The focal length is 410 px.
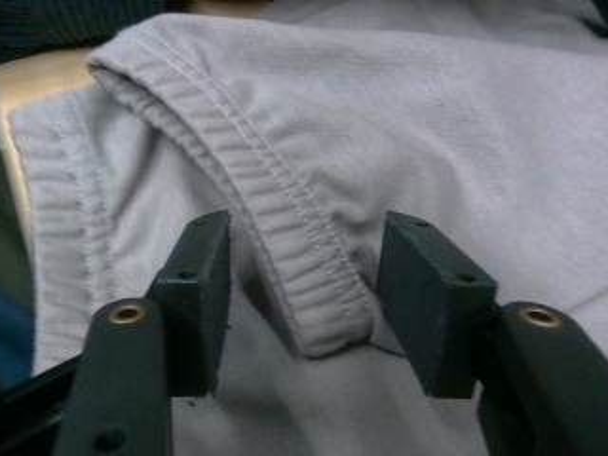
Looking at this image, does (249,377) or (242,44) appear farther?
(242,44)

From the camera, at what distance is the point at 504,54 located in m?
0.15

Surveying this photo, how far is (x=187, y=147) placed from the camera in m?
0.10

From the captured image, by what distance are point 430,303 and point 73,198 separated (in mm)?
85

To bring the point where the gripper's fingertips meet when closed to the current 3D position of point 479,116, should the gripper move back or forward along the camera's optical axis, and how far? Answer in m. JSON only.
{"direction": "forward", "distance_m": 0.028}

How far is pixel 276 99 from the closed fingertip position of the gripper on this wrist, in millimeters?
48

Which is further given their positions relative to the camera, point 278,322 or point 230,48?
point 230,48

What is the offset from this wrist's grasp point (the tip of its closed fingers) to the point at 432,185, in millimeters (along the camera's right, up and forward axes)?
(39, 19, 13)

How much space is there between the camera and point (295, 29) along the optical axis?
0.14m

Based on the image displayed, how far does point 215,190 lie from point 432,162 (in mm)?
67

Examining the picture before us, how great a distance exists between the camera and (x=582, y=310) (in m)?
0.12

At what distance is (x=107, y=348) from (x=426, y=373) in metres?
0.06

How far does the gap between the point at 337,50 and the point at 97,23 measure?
0.10 m

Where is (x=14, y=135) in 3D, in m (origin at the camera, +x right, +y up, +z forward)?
(-0.080, 0.025, 0.106)

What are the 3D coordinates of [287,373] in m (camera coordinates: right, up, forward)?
(-0.004, -0.033, 0.095)

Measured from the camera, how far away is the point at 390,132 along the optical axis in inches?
5.20

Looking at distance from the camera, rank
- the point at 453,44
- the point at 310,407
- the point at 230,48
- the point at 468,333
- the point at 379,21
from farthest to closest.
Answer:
the point at 379,21, the point at 453,44, the point at 230,48, the point at 310,407, the point at 468,333

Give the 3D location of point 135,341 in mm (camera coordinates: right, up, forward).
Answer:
(-25, -17, 59)

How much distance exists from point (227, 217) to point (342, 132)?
0.05 metres

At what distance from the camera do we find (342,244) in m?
0.11

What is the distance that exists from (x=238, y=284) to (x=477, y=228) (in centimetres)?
7.3

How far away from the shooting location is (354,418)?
9.2 centimetres

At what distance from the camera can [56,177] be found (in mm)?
99

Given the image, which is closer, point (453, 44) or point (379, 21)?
point (453, 44)

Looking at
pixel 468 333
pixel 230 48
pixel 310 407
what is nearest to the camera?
pixel 468 333

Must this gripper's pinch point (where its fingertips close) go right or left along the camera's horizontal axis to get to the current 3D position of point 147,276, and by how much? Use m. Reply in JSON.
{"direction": "left", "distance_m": 0.034}

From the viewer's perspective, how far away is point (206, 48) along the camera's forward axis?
5.07 inches
